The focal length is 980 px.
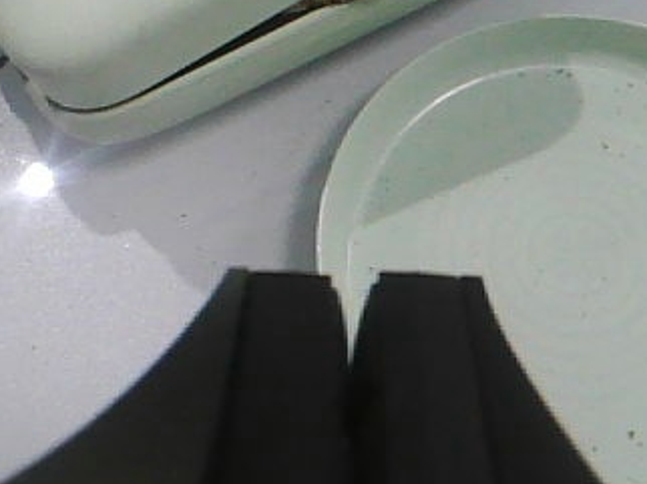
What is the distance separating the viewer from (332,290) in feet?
0.369

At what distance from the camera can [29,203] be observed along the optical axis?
0.386 m

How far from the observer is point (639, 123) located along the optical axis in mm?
372

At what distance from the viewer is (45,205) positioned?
38.5 centimetres

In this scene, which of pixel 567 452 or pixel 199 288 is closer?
pixel 567 452

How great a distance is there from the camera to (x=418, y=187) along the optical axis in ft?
1.213

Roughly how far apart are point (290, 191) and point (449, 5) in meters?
0.105

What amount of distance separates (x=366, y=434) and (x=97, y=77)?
241 millimetres

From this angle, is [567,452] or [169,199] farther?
[169,199]

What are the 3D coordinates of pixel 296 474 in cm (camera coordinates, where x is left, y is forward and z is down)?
(0.2, 8.3, 1.9)

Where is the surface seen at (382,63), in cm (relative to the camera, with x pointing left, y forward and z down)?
(-2.4, 39.5, -7.2)

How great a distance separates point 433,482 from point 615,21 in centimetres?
32.3

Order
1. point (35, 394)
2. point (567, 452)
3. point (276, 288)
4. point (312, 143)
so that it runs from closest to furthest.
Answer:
point (567, 452) < point (276, 288) < point (35, 394) < point (312, 143)

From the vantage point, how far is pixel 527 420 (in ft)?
0.295

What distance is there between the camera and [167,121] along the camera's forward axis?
35.3 cm

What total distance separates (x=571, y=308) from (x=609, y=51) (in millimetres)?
104

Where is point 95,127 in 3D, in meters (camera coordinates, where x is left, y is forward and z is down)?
(0.078, 0.338, -0.039)

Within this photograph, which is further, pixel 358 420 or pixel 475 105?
pixel 475 105

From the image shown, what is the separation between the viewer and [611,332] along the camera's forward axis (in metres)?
0.346

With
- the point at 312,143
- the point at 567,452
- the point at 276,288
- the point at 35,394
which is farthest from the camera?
the point at 312,143

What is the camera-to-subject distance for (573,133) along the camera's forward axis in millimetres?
372

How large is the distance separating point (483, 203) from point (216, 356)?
0.279m

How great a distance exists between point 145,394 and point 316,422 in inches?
0.60
